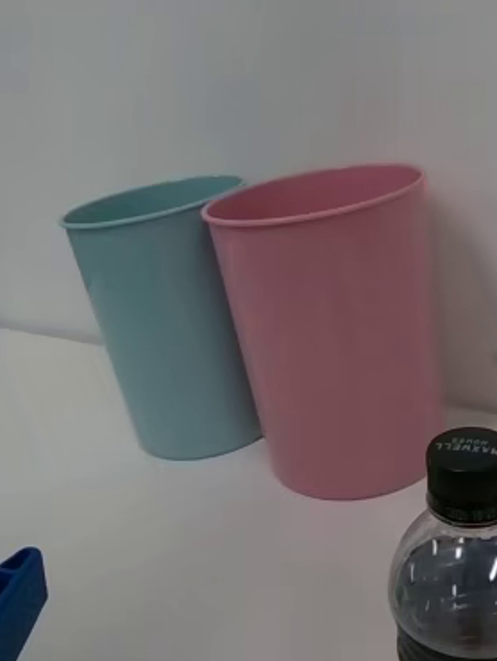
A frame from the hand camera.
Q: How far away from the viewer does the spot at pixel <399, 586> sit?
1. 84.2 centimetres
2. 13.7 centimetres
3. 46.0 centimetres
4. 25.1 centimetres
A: 4.
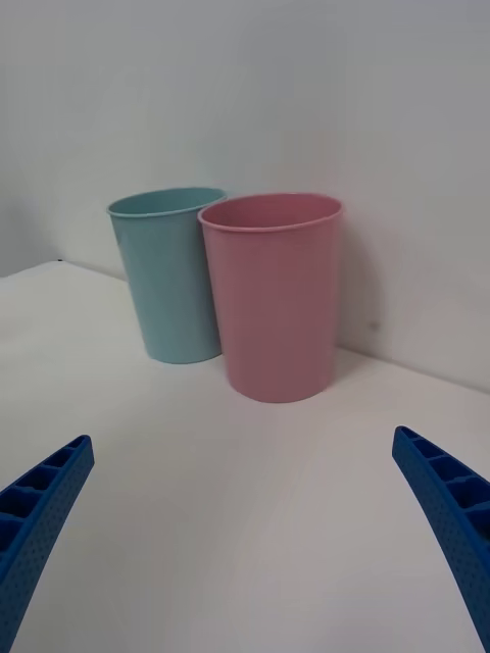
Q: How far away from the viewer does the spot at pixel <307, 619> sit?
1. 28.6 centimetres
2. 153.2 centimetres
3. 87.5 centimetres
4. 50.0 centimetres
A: 1.
